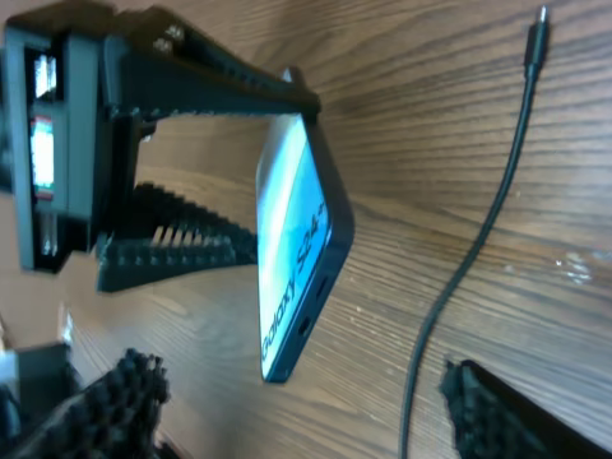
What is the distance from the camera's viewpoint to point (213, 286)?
44.8cm

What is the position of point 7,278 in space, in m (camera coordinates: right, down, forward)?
(-0.546, 0.090, 0.759)

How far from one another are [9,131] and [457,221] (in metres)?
0.224

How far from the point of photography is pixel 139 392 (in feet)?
0.262

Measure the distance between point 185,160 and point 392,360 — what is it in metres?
0.318

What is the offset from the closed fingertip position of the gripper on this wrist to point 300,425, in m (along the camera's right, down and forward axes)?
(-0.006, 0.138, 0.269)

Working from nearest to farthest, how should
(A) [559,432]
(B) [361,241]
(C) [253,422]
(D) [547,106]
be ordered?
(A) [559,432], (D) [547,106], (B) [361,241], (C) [253,422]

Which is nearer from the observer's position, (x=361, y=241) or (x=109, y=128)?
(x=109, y=128)

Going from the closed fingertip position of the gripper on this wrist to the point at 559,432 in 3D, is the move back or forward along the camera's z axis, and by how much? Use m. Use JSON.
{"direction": "back", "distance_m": 0.033}

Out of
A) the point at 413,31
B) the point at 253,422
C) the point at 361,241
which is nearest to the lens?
the point at 413,31

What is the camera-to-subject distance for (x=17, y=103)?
0.131 metres

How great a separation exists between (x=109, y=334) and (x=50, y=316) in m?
0.218

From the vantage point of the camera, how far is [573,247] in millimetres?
207

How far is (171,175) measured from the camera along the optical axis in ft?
1.636

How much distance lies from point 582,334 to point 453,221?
0.089 metres

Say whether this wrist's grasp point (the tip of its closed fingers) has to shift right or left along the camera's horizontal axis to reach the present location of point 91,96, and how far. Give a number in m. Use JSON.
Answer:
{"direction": "left", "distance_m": 0.069}

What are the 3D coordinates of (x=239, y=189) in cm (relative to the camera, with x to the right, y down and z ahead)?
(-6.5, -3.9, 40.4)

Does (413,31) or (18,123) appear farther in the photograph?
(413,31)

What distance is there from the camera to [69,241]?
0.571ft

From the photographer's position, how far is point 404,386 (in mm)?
284

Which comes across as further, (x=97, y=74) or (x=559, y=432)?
(x=97, y=74)

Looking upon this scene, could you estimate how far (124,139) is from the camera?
18.7cm

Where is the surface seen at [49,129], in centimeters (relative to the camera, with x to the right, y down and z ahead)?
(-8.5, -3.3, 13.7)

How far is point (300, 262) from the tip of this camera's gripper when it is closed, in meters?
0.047

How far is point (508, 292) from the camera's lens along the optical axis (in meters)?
0.231

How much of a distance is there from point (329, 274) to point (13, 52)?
116 millimetres

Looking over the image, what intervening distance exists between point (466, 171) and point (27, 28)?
0.712 ft
